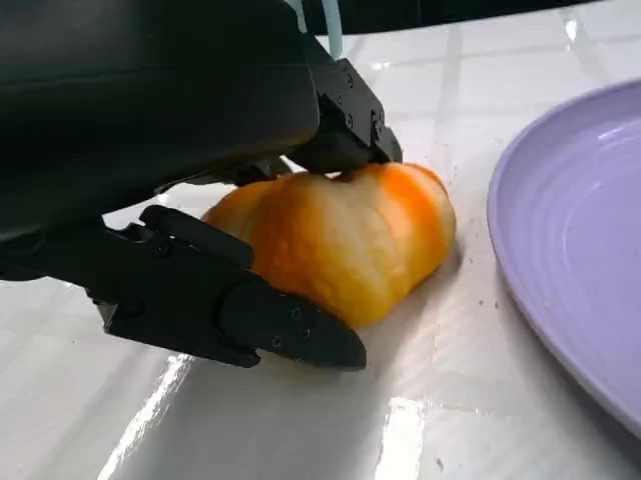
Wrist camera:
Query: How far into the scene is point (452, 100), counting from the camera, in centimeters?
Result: About 26.0cm
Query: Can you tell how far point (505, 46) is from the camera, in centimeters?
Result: About 30.0cm
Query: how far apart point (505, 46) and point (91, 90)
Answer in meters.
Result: About 0.325m
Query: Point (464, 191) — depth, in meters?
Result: About 0.192m
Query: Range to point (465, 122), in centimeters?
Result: About 23.7cm
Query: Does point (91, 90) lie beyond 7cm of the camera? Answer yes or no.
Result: No
